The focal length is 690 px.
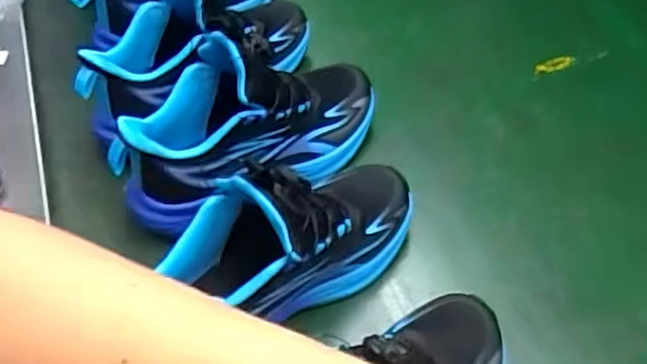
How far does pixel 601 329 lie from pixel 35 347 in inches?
16.16

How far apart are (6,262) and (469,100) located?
1.699 ft

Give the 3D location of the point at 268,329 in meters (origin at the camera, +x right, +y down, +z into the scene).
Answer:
(-0.019, 0.052, 0.257)

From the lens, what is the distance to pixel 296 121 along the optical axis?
1.880ft

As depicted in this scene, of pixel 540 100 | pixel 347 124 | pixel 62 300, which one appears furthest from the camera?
pixel 540 100

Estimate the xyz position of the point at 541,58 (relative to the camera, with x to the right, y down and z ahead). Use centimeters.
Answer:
(23.8, -13.5, 72.6)

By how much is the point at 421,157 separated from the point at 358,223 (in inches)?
5.49

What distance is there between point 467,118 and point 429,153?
62mm

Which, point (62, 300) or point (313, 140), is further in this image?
point (313, 140)

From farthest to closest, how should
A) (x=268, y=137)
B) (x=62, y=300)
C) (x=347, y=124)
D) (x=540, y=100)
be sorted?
(x=540, y=100) > (x=347, y=124) > (x=268, y=137) > (x=62, y=300)

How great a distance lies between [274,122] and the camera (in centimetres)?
55.0

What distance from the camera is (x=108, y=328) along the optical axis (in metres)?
0.234

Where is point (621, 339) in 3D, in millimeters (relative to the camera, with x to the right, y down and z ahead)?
(220, 115, 506)

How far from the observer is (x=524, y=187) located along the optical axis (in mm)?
606

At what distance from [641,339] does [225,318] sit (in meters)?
0.373

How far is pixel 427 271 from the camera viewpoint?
1.817 ft

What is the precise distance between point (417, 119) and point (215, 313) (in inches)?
17.31

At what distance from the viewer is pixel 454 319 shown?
1.583ft

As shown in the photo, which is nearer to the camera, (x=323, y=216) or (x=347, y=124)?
(x=323, y=216)

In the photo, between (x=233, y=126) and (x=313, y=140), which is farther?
(x=313, y=140)

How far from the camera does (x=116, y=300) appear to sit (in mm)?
239

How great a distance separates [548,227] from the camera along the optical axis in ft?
1.886

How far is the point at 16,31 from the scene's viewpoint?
738mm
